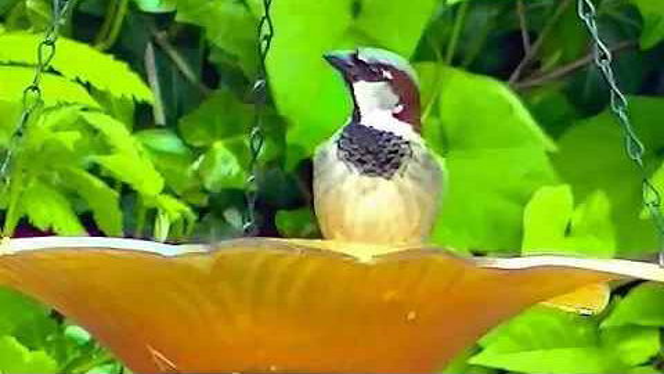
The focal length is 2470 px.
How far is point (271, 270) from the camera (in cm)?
82.6
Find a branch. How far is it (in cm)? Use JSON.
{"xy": [570, 67], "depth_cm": 141.6}
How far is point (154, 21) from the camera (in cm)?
141.6
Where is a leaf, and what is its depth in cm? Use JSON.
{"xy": [483, 158], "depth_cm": 130.7}
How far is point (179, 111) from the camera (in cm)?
142.6
